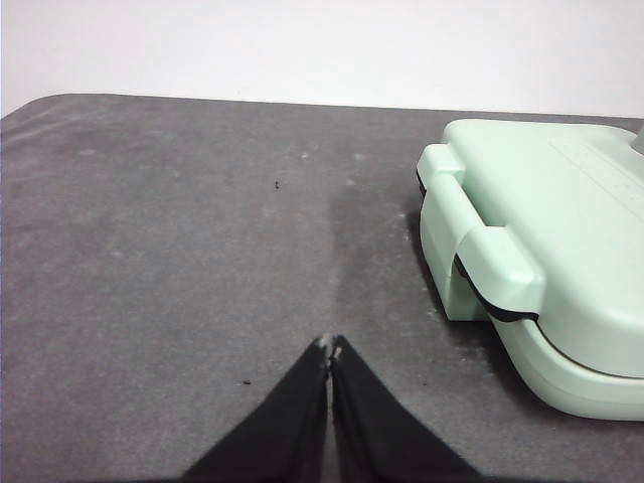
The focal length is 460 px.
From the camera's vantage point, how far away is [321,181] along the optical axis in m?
0.470

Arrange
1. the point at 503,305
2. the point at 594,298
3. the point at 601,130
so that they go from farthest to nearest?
1. the point at 601,130
2. the point at 503,305
3. the point at 594,298

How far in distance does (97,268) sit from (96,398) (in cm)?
11.8

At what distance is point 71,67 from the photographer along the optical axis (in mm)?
637

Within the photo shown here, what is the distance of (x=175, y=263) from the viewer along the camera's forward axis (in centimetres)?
33.8

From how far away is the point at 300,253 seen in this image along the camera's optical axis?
0.360 metres

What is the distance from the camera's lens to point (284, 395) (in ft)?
0.291

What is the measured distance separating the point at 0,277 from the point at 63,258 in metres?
0.040

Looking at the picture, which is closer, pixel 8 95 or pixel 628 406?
pixel 628 406

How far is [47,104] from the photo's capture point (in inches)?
24.46

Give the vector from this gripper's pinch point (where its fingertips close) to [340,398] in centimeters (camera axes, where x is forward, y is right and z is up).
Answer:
(-2.6, 0.1, -0.4)

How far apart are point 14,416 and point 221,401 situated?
101 millimetres

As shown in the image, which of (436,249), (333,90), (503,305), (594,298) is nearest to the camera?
(594,298)

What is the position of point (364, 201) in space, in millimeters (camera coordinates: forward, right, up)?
(439, 34, 39)

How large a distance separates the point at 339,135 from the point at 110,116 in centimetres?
29.6

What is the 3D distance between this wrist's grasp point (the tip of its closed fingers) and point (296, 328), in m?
0.170

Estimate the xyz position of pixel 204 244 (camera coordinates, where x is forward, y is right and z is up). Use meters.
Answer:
(0.362, -0.099, -0.002)

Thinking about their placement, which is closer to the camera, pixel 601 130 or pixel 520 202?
pixel 520 202

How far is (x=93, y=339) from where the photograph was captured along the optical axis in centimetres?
27.2

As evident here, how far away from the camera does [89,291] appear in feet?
1.009

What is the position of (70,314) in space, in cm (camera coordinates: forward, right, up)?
(28.8, -16.2, -4.6)

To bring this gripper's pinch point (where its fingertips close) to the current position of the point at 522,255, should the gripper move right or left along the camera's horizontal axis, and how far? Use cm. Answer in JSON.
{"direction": "right", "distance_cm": 9.6}

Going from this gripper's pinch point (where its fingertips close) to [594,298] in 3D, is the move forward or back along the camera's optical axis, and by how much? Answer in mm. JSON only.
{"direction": "forward", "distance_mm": 73}

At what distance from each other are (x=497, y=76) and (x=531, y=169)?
0.448 meters

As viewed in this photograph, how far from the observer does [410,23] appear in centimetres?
63.7

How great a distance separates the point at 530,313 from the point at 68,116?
592 millimetres

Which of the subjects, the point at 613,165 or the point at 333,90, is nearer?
the point at 613,165
